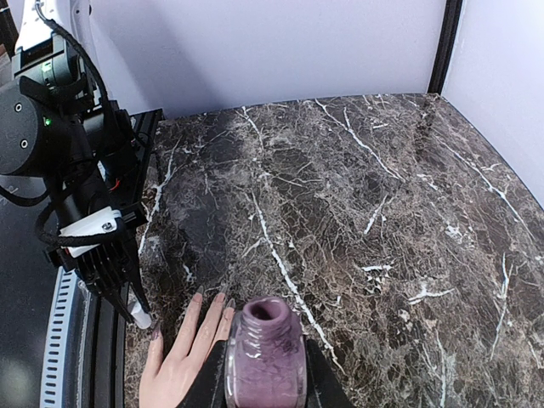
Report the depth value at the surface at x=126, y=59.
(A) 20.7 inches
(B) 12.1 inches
(A) 20.7 inches
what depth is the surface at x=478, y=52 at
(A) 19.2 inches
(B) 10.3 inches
(A) 19.2 inches
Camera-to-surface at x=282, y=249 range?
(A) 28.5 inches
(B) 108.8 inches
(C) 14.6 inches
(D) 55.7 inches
(C) 14.6 inches
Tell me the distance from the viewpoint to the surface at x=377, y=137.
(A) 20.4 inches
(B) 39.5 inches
(A) 20.4 inches
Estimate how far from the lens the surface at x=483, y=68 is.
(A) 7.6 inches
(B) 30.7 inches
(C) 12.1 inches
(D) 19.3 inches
(D) 19.3 inches
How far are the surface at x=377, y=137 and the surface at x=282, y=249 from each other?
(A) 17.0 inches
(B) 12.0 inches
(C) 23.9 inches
(B) 12.0 inches
